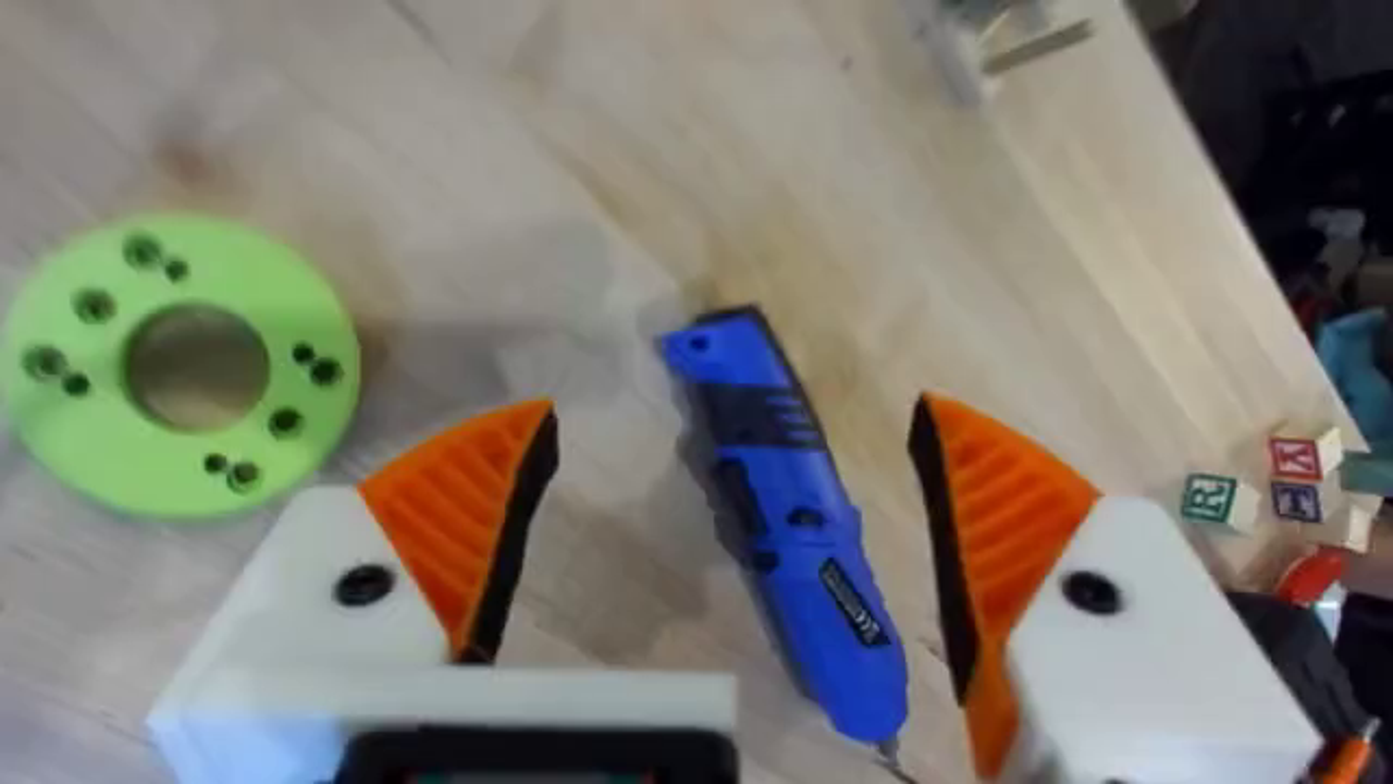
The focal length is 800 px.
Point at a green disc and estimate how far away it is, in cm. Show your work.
Position in the image: (153, 264)
Edge pixels: (179, 214), (179, 517)
Span in pixels = 517 − 214 = 303 px
True span ≈ 8.8 cm
Depth = focal length × true span / span in pixels = 800 × 8.8 / 303 = 23.2 cm
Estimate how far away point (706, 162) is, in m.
0.34
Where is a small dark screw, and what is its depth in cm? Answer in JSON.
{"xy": [364, 584], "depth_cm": 11.9}
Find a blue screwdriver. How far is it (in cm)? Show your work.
Position in the image: (775, 478)
Edge pixels: (751, 568), (860, 524)
Span in pixels = √((860 − 751)² + (568 − 524)²) = 118 px
True span ≈ 4.8 cm
Depth = focal length × true span / span in pixels = 800 × 4.8 / 118 = 32.5 cm
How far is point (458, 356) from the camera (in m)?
0.29
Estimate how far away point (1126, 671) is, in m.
0.10
